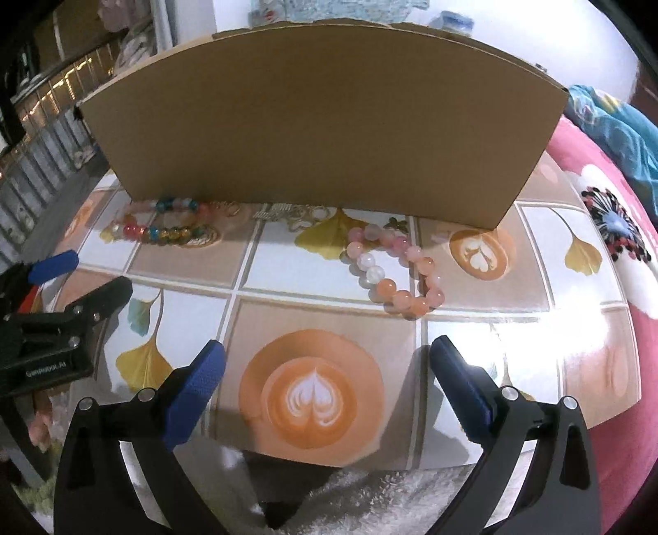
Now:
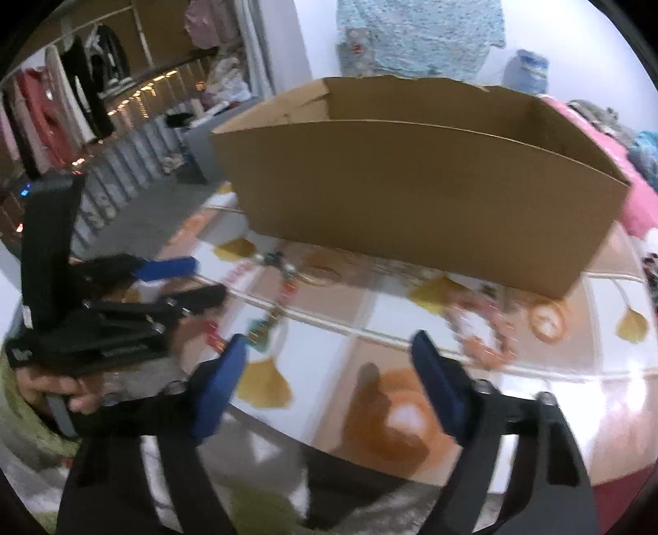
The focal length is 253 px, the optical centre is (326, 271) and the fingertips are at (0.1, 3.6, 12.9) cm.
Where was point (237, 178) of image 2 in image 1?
[110, 145]
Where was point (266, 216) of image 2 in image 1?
[140, 181]
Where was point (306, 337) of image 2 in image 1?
[184, 309]
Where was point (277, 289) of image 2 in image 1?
[153, 259]
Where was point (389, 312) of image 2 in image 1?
[276, 264]
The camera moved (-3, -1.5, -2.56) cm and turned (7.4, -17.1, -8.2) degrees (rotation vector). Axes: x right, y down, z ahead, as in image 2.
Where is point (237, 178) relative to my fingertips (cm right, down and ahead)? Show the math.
Same point in image 1: (110, 145)
Lens distortion: too large to triangulate
Depth by eye ≈ 19.6 cm
Right of the camera ≈ -7.6 cm
Down from the camera ≈ -7.9 cm
From the fingertips = (right, down, depth) − fingertips = (-7.6, -7.9, 19.6) − (0.1, 3.6, 12.9) = (-7.7, -11.5, 6.7) cm
Would the fingertips close on that exact spot? no
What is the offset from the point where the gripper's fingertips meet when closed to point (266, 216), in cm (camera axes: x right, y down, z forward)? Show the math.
Same point in image 1: (140, 181)
Lens distortion: too large to triangulate
Depth by eye ≈ 22.0 cm
Right of the camera ≈ -5.4 cm
Down from the camera ≈ -5.0 cm
From the fingertips = (right, down, depth) − fingertips = (-5.4, -5.0, 22.0) − (0.1, 3.6, 12.9) = (-5.5, -8.6, 9.1) cm
Would the fingertips close on that exact spot? no
